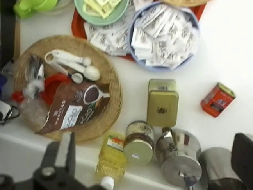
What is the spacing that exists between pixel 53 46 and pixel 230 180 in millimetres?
533

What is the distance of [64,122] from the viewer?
27.07 inches

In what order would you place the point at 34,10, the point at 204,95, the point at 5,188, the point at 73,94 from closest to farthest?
the point at 5,188
the point at 34,10
the point at 73,94
the point at 204,95

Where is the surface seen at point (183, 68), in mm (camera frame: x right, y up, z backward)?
(141, 64, -739)

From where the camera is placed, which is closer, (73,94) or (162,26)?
(162,26)

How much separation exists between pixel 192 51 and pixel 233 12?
5.41 inches

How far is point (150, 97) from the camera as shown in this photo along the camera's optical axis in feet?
2.210

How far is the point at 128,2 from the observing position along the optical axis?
62.5 cm

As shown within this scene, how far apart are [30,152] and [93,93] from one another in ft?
0.788

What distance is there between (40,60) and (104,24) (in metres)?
0.194

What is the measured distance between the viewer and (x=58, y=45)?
0.696m

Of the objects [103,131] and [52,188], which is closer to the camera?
[52,188]

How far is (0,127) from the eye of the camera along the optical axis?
775mm

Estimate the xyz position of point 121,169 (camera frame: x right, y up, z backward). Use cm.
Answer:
(-1.4, -18.9, -71.7)

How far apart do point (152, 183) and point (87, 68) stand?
1.137ft

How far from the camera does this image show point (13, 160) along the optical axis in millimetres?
704

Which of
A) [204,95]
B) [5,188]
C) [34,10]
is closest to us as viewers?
[5,188]

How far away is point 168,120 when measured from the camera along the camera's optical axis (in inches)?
27.07

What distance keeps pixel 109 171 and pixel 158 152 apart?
138 mm

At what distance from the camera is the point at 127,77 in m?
0.751

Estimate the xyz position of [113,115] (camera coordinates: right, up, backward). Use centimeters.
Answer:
(-3.4, -5.5, -75.1)

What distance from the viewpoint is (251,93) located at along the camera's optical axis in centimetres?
74.1

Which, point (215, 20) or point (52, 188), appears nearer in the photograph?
point (52, 188)
